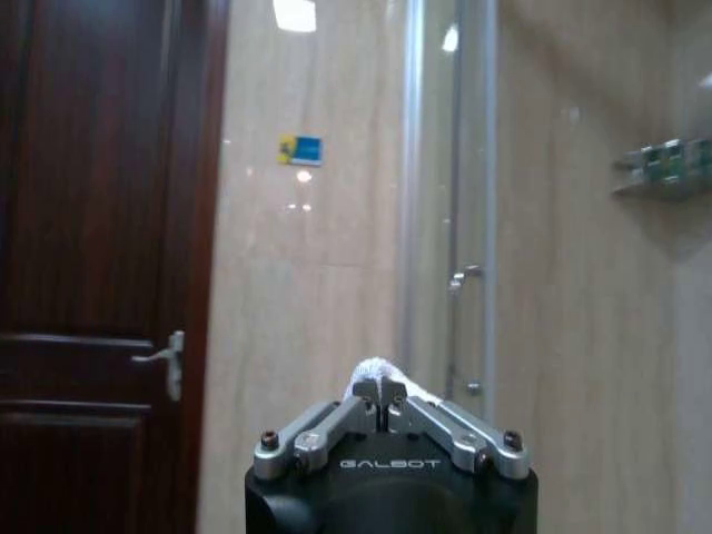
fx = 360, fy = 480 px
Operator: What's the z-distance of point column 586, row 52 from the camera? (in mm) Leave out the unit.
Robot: 1065
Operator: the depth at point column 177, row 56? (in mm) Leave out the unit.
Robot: 1075
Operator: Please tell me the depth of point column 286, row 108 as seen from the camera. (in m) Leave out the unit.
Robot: 0.997
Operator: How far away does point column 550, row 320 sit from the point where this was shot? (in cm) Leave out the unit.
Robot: 100.5
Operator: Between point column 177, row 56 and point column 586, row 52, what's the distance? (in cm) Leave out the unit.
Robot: 121.9
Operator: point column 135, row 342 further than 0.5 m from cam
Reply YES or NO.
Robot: YES.
